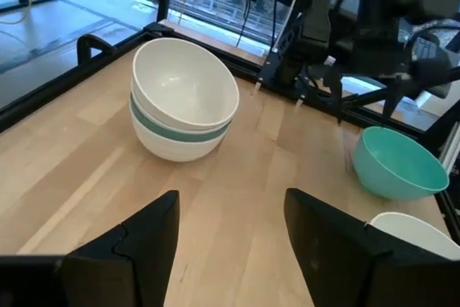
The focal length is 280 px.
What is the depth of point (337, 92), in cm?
44.8
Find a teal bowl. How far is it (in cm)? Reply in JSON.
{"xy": [418, 176], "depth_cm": 48.9}
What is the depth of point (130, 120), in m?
0.47
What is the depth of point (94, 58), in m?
0.56
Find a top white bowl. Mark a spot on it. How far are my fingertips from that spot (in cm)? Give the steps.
Where the fingertips would meet: at (228, 204), depth ≈ 11.0 cm
Top white bowl: at (184, 83), depth ≈ 42.3 cm
Ahead = object depth - fingertip depth = 42.3 - 11.0 = 31.3 cm
Right of the fingertips ≈ -3.8 cm
Down from the fingertips ≈ -12.9 cm
Distance = sqrt(ahead^2 + right^2 + down^2) = sqrt(31.3^2 + (-3.8)^2 + (-12.9)^2) = 34.1 cm
